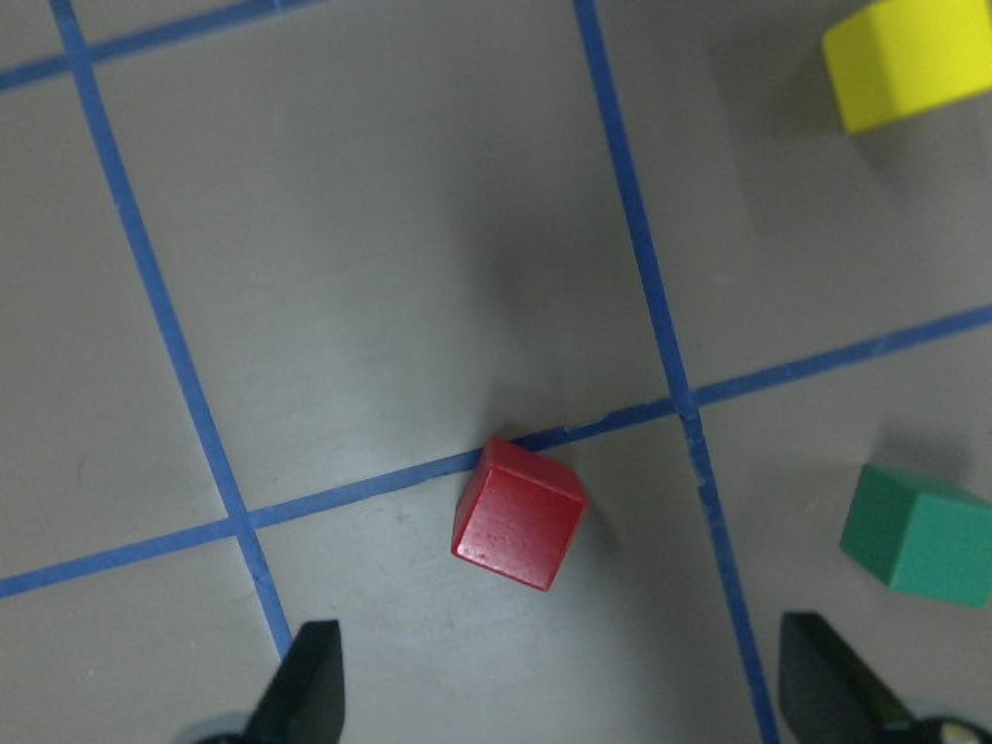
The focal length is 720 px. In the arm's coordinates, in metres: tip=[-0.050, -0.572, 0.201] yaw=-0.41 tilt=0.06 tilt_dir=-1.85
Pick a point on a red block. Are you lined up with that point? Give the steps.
Red block: pixel (521, 507)
Spot straight below the gripper: (521, 421)
Error right in the image ≈ -0.002 m
Error up in the image ≈ -0.027 m
Image right, in the arm's axes = (cos(yaw), sin(yaw)) = (cos(-0.41), sin(-0.41)) = (0.917, -0.399)
Image up, in the arm's axes = (-sin(yaw), cos(yaw)) = (0.399, 0.917)
Move = error right × image right + error up × image up = -0.002 × (0.917, -0.399) + (-0.027) × (0.399, 0.917) = (-0.013, -0.024) m
Target = tip + move = (-0.050, -0.572) + (-0.013, -0.024) = (-0.063, -0.596) m
Distance to move = √((-0.013)² + (-0.024)²) = 0.027 m
Lined up (within 0.02 m)? 0.027 ≥ 0.02, so no
